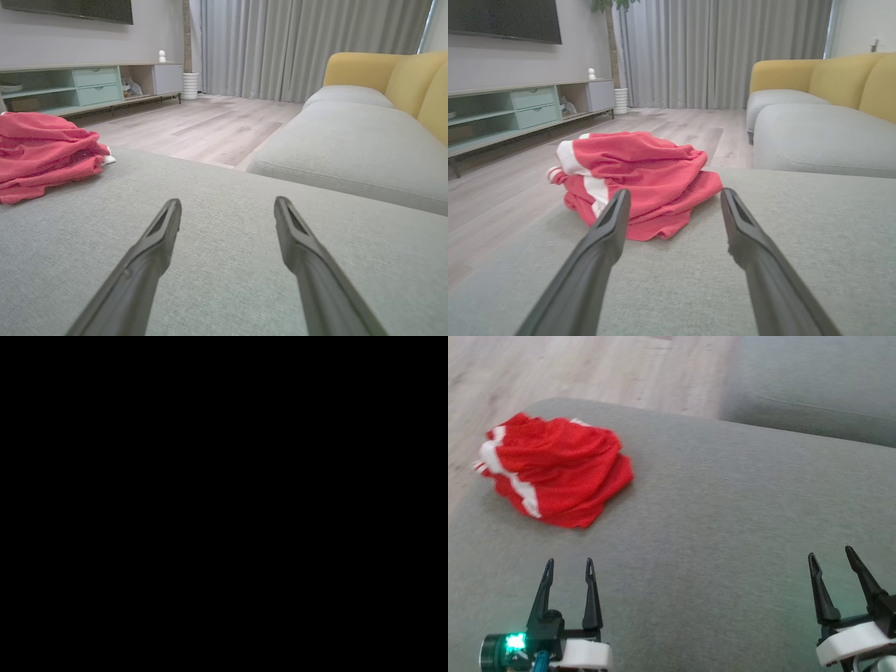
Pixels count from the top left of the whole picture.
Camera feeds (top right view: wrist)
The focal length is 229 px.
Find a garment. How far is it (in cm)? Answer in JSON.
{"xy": [637, 178], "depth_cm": 31.1}
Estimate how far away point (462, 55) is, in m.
1.59
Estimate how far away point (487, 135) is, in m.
1.64
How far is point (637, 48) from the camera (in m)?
3.60
